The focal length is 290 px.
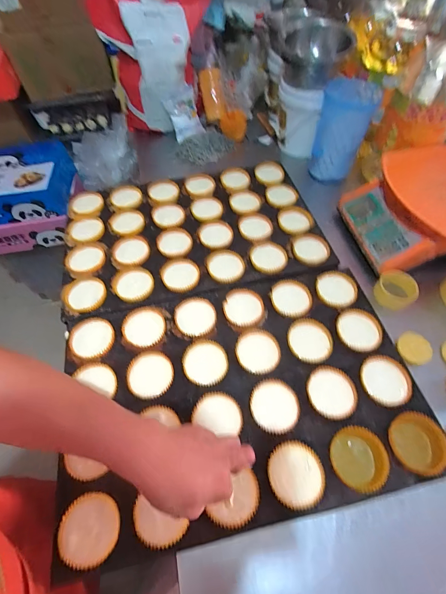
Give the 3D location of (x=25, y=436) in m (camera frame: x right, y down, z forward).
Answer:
(-0.197, 0.139, 0.292)

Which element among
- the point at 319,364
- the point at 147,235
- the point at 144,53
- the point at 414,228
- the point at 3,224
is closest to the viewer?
the point at 319,364

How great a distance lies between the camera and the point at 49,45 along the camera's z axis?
0.888 metres

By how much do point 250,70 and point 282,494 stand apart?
1.190 meters

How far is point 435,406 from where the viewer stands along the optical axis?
1.634 ft

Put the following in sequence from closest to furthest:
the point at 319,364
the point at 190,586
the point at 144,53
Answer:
the point at 190,586, the point at 319,364, the point at 144,53

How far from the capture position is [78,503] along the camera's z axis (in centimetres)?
39.5

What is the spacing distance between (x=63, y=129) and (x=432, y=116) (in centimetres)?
118.1

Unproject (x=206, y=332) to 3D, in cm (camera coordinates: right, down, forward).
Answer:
(-3.1, 6.5, 53.8)

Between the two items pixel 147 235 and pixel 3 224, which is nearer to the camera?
pixel 147 235

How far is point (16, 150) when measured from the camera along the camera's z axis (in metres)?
1.081

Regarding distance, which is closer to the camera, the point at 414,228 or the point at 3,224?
the point at 414,228

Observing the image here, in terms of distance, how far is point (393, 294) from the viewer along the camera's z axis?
58.6 centimetres

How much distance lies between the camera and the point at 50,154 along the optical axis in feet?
3.732

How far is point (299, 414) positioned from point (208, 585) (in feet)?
0.810

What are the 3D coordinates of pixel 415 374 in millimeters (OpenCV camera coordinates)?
(351, 142, 532)

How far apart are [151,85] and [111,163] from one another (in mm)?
299

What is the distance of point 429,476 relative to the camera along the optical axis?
1.369ft

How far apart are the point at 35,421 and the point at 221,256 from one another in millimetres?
450

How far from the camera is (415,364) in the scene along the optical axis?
0.536m

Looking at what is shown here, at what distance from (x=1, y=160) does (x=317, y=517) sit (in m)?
1.378

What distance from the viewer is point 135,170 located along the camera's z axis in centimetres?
104.4

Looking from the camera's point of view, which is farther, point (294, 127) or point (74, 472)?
point (294, 127)
